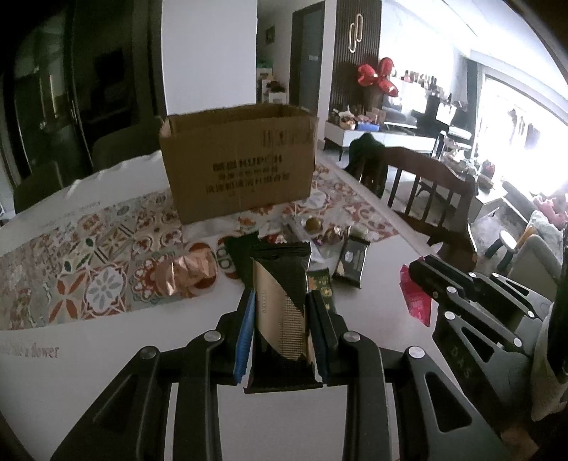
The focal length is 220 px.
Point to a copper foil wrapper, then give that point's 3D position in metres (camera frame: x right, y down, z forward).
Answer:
[187,273], at (-0.105, 0.036, 0.228)

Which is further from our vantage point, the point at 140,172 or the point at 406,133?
the point at 406,133

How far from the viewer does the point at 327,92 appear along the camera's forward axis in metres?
2.115

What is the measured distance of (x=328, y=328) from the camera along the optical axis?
0.285 feet

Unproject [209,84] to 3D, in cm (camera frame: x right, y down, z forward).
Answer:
(-44.8, -98.5, 105.8)

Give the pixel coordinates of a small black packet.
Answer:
[351, 260]

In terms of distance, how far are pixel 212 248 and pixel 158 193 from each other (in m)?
0.230

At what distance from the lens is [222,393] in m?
0.163

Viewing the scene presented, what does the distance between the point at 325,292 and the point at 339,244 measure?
0.097 metres

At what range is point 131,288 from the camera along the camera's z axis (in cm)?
23.9

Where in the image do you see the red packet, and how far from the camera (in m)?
(415, 301), 0.161 m

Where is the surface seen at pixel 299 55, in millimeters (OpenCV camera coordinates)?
(283, -2851, 2436)

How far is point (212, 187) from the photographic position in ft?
0.994

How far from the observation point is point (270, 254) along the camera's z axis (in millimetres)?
139

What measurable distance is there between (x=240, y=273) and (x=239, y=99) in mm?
1380

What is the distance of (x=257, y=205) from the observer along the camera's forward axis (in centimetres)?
36.2

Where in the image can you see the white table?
[106, 354]

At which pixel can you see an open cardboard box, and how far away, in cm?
[238, 166], 29.4 cm

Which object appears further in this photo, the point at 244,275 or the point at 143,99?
the point at 143,99

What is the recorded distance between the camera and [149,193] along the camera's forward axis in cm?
40.8

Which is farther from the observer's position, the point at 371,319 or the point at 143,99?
the point at 143,99

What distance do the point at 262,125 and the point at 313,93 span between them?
3000mm
